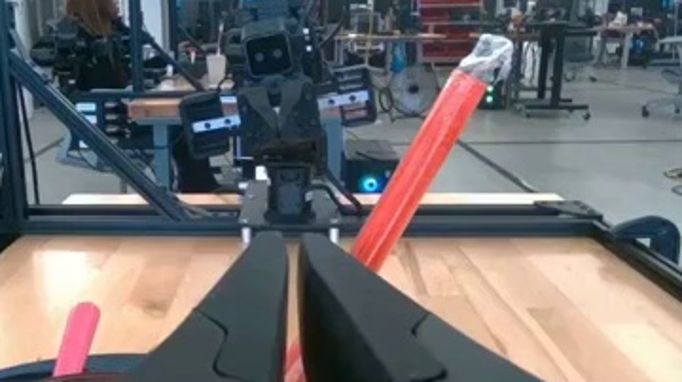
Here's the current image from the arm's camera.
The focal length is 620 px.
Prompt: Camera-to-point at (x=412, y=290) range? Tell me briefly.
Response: Depth: 25.7 inches.

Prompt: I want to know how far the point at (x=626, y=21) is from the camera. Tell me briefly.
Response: Approximately 193.5 inches.

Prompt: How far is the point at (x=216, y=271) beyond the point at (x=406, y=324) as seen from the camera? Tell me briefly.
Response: Something like 24.4 inches.

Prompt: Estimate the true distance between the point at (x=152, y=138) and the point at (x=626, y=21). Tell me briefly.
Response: Looks like 158.3 inches.

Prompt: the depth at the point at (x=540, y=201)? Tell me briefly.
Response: 35.3 inches.

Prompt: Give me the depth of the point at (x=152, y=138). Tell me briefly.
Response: About 87.8 inches from the camera.

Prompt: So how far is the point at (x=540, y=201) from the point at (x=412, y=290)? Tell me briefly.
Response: Estimated: 12.9 inches.

